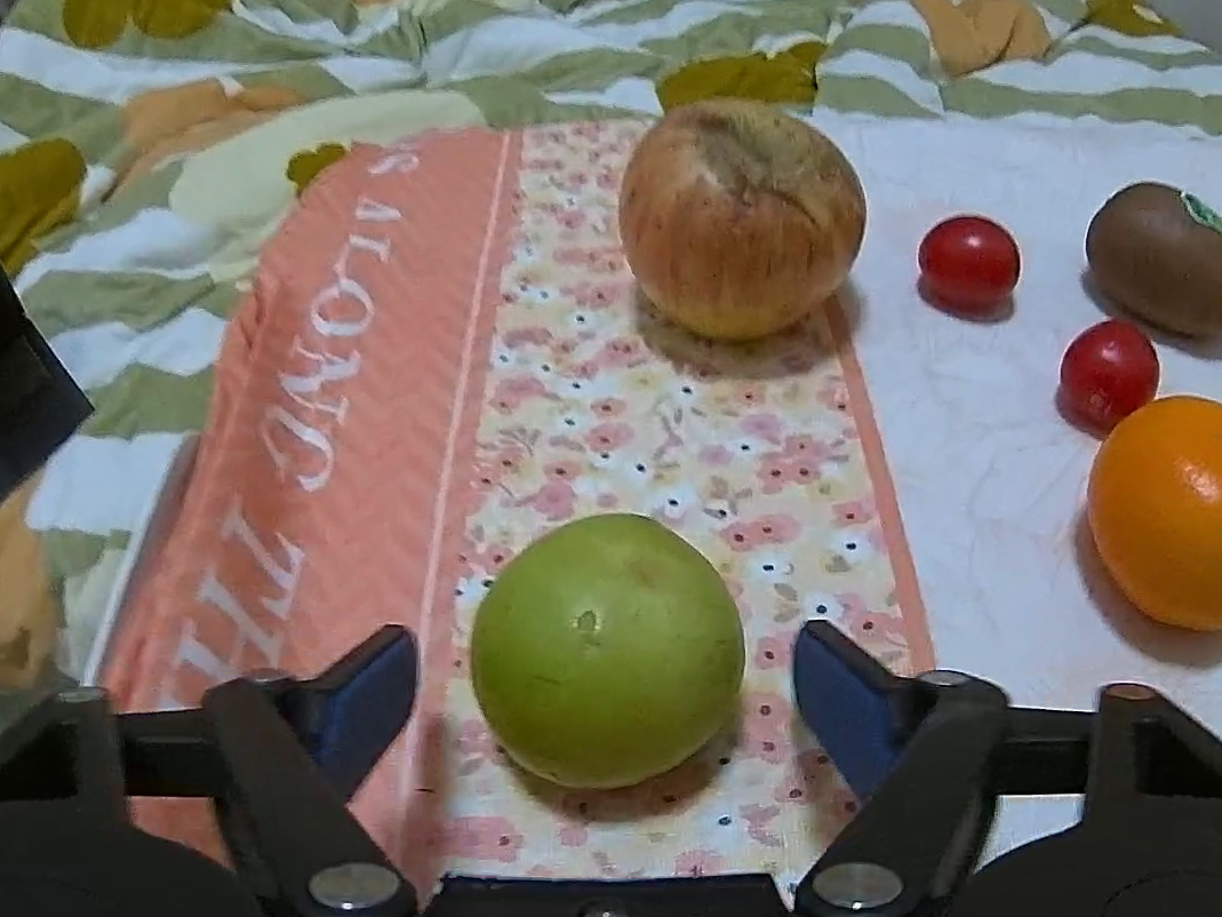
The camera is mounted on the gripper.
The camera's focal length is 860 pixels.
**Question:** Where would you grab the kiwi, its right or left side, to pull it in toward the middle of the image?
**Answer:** left

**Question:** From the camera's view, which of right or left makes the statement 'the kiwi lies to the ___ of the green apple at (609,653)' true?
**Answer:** right

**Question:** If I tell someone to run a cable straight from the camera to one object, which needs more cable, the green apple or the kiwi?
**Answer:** the kiwi

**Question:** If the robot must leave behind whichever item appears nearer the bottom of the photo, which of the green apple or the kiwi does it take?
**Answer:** the kiwi

